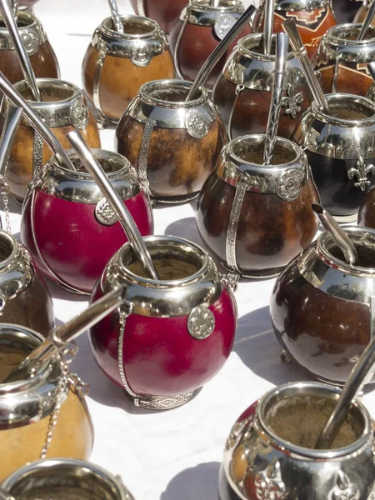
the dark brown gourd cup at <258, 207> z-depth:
86.5 centimetres
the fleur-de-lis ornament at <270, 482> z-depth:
60.9 centimetres
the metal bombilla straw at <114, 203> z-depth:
74.8 centimetres
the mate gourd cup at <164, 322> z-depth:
72.2 centimetres
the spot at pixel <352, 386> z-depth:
62.4 centimetres
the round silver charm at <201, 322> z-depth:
72.8 centimetres
